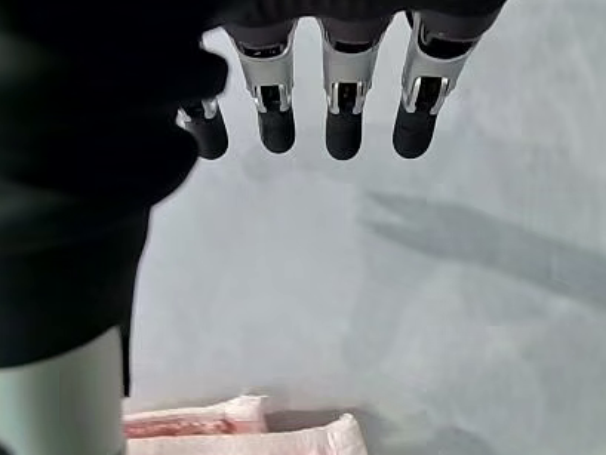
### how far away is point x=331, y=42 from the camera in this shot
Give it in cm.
12.8 centimetres

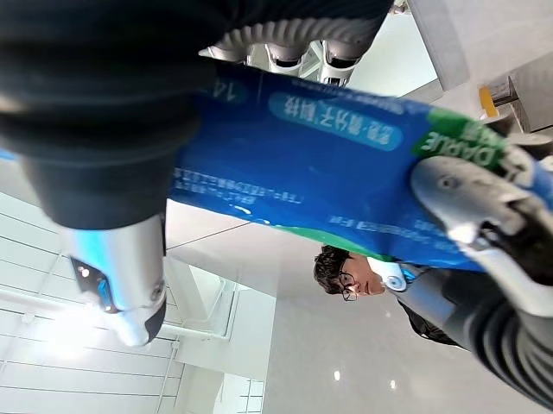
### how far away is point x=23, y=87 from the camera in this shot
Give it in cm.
4.2 centimetres

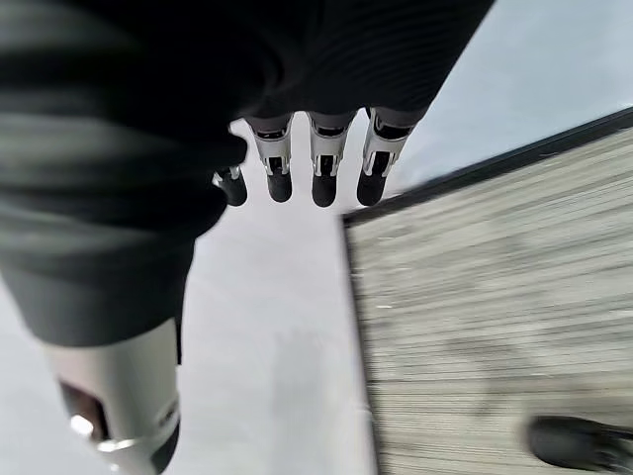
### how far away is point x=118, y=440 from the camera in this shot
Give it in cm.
6.7 centimetres

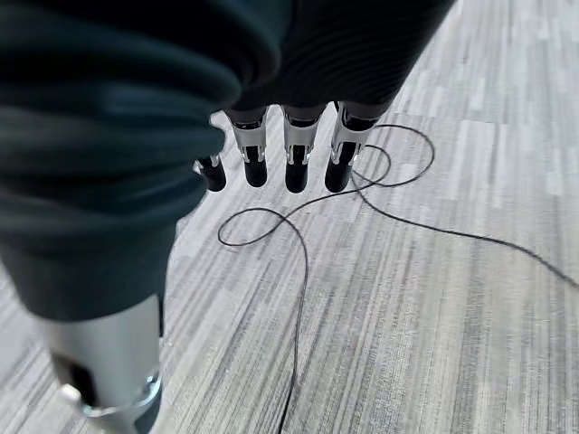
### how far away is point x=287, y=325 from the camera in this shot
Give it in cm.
59.6 centimetres

